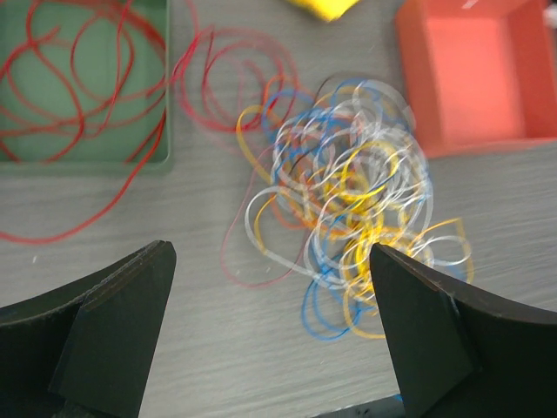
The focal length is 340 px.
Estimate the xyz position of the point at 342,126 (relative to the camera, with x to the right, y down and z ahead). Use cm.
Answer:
(7.7, -10.2, 41.5)

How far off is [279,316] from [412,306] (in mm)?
299

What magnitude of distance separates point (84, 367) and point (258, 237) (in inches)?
12.12

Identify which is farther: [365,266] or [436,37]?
[436,37]

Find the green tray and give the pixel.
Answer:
[167, 131]

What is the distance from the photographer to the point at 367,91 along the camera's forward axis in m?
0.434

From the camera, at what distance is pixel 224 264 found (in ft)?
1.238

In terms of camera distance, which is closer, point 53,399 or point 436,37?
point 53,399

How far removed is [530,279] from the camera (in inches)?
18.35

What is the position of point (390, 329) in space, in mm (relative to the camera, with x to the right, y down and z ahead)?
(41, 44, 125)

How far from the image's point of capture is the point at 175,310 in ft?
1.188

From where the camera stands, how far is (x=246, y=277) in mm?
382

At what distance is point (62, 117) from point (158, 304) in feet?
1.031

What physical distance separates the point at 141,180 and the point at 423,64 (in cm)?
35.2

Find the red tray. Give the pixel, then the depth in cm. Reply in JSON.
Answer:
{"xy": [471, 70], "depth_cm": 47.2}

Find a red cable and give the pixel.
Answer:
(78,87)

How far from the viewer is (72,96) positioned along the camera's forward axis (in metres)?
0.355

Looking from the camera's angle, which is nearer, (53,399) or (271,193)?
(53,399)

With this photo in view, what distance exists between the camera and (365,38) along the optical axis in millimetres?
440

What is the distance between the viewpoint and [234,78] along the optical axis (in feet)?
1.302
